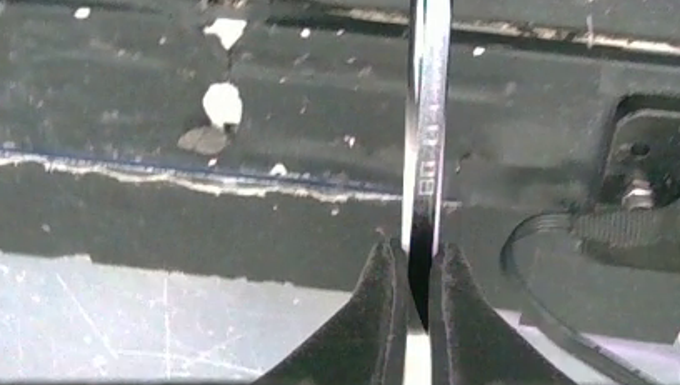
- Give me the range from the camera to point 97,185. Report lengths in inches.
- 11.2 in.
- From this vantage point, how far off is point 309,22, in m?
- 0.226 m.
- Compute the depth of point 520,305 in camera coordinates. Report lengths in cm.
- 27.6 cm.
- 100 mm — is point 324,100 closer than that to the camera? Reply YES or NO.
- NO.
